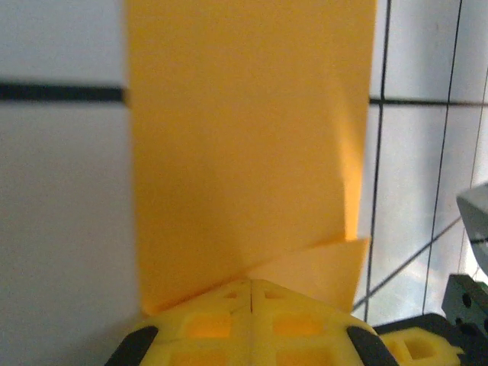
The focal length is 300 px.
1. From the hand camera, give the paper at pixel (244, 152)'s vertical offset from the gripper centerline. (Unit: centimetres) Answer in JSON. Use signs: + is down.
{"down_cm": -4.2}
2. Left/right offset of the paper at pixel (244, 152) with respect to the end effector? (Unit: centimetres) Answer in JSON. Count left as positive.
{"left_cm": 0.1}
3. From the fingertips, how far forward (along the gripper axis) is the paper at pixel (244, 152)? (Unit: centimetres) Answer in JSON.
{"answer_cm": 1.3}
